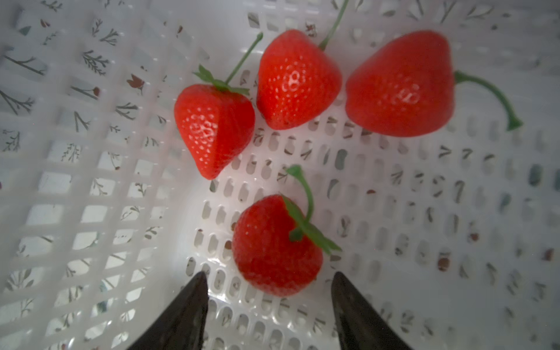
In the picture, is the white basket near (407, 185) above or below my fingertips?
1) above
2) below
1
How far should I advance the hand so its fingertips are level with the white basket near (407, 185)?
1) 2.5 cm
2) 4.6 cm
1
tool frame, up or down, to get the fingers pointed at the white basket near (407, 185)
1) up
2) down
1
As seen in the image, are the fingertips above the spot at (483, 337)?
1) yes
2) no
1
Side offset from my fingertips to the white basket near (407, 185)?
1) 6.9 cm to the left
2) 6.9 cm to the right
2
